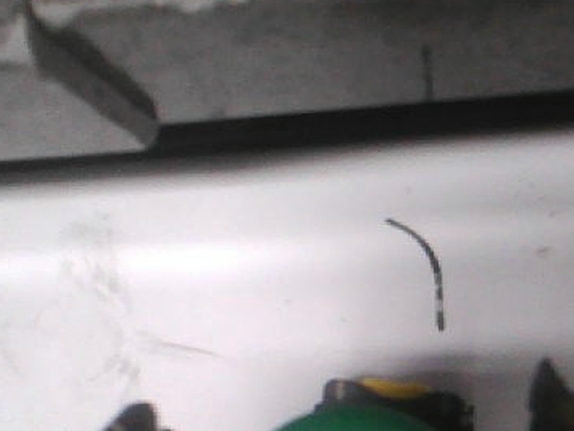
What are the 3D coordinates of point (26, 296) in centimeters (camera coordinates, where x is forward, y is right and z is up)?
(19.7, -6.3, -2.0)

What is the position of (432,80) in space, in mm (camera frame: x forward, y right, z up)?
(126, 23, 22)

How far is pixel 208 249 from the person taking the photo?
0.621 feet

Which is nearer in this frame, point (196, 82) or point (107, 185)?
point (196, 82)

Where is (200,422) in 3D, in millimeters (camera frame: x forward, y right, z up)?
(183, -20, -48)

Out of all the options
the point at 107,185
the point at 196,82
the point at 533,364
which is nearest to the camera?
the point at 196,82

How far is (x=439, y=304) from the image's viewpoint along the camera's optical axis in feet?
0.58

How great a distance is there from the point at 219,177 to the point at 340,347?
0.05 metres

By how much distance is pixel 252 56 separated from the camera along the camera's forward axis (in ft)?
0.37

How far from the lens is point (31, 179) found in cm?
20.2

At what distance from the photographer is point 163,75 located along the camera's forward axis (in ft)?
0.39

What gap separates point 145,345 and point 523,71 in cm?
11.1

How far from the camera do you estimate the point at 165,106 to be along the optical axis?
0.436ft

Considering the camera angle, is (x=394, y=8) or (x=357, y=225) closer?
(x=394, y=8)

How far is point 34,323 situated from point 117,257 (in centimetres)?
2.6

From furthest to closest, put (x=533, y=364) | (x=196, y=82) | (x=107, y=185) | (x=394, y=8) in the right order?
(x=107, y=185), (x=533, y=364), (x=196, y=82), (x=394, y=8)

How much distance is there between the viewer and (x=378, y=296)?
0.588 ft

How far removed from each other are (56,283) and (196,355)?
40mm

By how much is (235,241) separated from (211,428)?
0.144 ft

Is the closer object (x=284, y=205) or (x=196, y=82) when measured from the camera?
(x=196, y=82)

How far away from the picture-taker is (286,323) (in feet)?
0.60

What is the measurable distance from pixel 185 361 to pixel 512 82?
0.10 meters

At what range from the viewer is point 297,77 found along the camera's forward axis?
122mm
